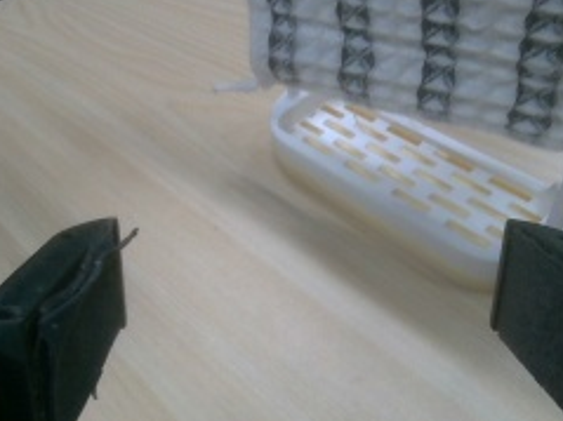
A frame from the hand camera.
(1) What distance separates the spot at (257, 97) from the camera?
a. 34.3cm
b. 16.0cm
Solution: a
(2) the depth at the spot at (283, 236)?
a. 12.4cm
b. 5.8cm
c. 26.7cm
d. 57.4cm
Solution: c
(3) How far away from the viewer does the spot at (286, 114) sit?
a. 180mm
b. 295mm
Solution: b
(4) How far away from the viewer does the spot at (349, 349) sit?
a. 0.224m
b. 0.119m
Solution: a
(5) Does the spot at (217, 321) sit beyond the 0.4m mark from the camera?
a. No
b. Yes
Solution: a
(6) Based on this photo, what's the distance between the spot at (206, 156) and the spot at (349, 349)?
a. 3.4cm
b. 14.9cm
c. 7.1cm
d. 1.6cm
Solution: b
